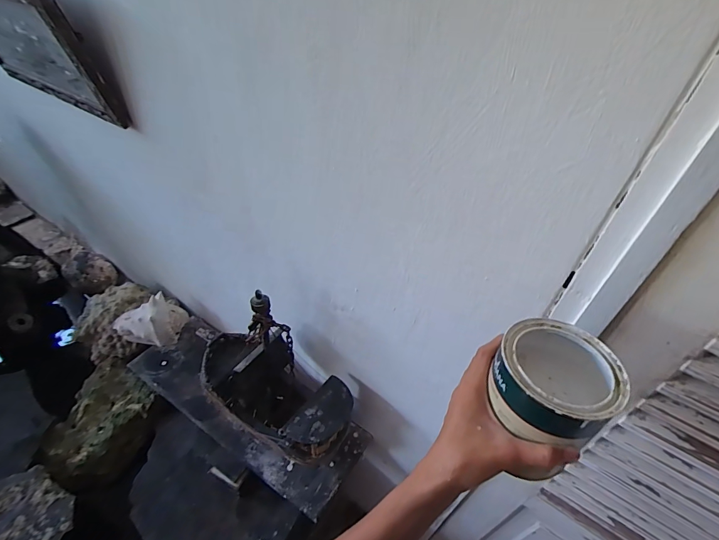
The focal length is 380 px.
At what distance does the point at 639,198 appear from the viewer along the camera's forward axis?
0.39 m

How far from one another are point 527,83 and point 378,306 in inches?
17.71

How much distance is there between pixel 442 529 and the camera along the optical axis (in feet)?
3.63

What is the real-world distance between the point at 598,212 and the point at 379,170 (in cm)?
28.8

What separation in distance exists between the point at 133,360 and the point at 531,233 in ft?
4.05

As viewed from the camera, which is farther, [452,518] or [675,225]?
[452,518]

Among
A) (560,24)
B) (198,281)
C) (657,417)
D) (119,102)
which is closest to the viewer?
(560,24)

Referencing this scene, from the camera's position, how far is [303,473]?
0.97 meters

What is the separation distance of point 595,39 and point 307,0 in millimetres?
336

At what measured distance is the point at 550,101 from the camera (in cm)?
39.0

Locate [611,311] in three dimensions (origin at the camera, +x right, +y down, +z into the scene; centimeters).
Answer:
(30.0, 5.0, 45.4)

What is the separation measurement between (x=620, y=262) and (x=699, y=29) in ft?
0.72

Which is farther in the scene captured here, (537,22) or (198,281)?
(198,281)

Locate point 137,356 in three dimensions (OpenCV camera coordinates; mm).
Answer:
(-705, 276, 1214)

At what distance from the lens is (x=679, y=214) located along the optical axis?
0.37 m

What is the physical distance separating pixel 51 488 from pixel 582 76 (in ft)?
4.60

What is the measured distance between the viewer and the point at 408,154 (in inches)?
20.38

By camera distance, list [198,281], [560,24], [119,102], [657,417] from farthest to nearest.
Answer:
1. [198,281]
2. [119,102]
3. [657,417]
4. [560,24]

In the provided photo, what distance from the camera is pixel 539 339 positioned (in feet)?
1.40

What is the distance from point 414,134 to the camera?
49.7cm

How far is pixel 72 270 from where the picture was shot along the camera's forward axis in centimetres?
154.6

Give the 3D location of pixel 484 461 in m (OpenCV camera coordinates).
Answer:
(0.113, 0.173, 0.346)

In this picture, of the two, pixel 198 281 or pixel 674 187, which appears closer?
pixel 674 187
